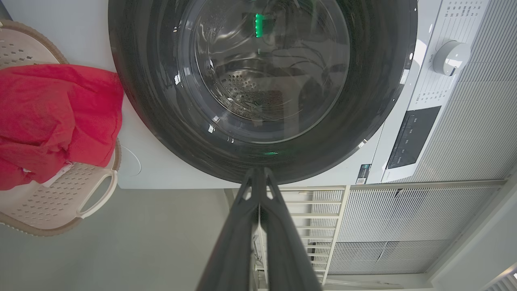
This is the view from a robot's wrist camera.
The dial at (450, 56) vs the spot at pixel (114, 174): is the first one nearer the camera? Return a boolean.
True
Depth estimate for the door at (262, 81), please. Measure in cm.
38.3
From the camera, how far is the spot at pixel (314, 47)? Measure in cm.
32.9
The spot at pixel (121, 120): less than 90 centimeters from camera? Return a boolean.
True
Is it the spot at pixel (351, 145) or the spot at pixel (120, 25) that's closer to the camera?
spot at pixel (120, 25)
